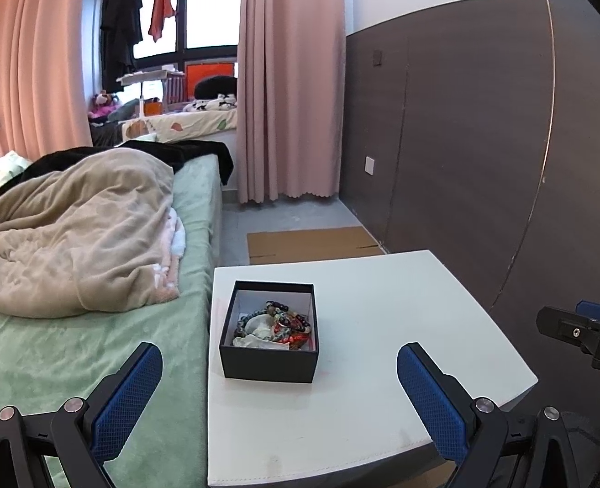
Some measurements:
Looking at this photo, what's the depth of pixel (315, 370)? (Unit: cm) 28.5 cm
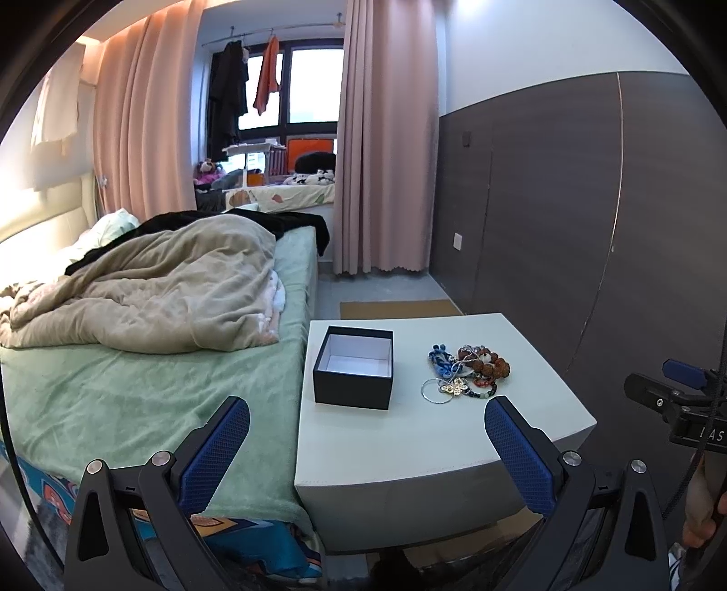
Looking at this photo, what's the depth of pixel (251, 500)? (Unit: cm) 23.5 cm
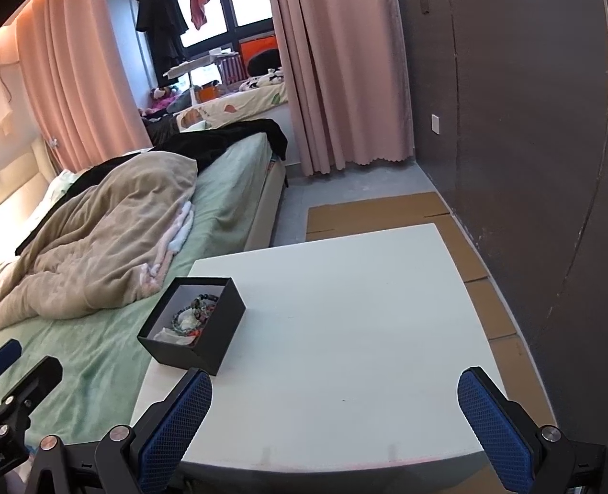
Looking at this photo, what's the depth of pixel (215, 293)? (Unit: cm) 40.7 cm
